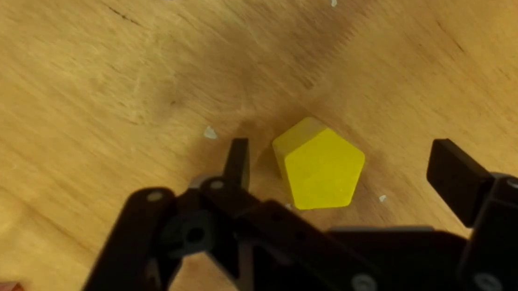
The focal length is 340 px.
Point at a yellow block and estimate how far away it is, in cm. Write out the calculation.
Pixel: (320, 159)
Edges: (284, 179), (356, 148)
Apparent span = sqrt((356 - 284)**2 + (179 - 148)**2) = 78 px
Actual span ~ 3.5 cm
Distance from the camera = focal length * actual span / apparent span = 340 * 3.5 / 78 = 15.3 cm
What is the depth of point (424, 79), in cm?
19.7
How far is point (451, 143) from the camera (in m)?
0.152
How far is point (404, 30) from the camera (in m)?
0.192
